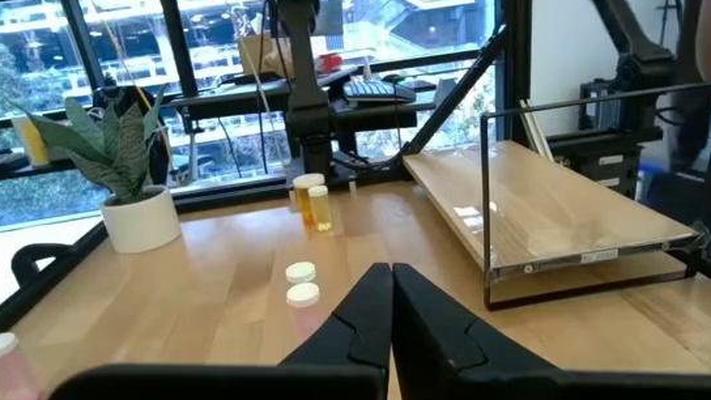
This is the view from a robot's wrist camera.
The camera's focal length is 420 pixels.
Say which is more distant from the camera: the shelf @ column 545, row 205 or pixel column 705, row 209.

The shelf @ column 545, row 205.

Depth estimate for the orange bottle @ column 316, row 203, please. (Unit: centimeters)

Around 58.4 centimeters.

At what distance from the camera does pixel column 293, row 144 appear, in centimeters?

Around 72.9 centimeters.

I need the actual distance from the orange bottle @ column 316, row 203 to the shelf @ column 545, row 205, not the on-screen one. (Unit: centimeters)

Around 28.8 centimeters.

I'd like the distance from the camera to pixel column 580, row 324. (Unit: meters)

Around 0.353 meters.

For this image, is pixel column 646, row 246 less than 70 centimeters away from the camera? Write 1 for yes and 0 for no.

1

